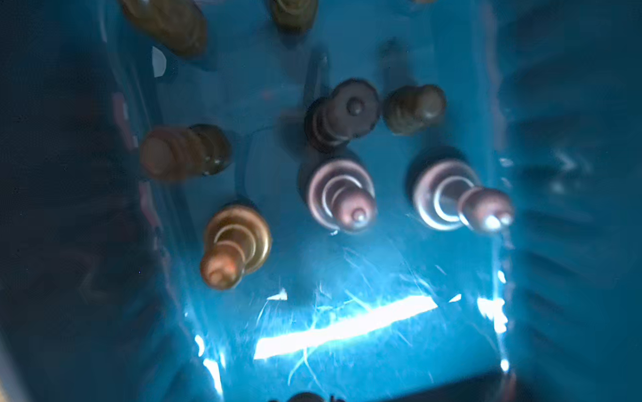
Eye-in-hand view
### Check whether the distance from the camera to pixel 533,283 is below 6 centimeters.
Nope

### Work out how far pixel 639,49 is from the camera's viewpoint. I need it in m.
0.088 meters

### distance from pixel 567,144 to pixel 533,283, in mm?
53 millimeters

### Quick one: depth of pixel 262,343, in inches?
5.4 inches

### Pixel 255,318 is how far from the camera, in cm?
13.6 centimeters

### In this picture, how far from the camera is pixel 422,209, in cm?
12.9 centimeters

